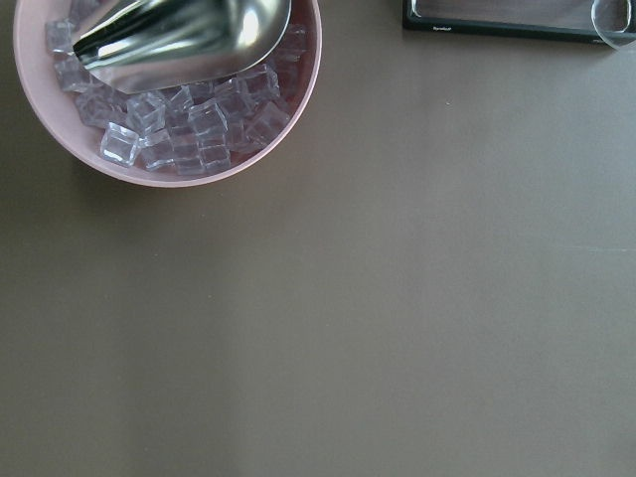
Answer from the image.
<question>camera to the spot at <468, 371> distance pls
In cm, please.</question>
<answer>approximately 40.1 cm</answer>
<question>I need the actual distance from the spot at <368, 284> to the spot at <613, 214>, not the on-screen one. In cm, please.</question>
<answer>approximately 22.9 cm</answer>
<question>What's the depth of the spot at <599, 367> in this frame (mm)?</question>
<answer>approximately 407 mm</answer>
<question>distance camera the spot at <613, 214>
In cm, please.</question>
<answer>approximately 40.9 cm</answer>
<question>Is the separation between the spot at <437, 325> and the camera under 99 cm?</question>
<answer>yes</answer>
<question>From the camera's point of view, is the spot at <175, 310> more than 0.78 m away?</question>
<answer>no</answer>
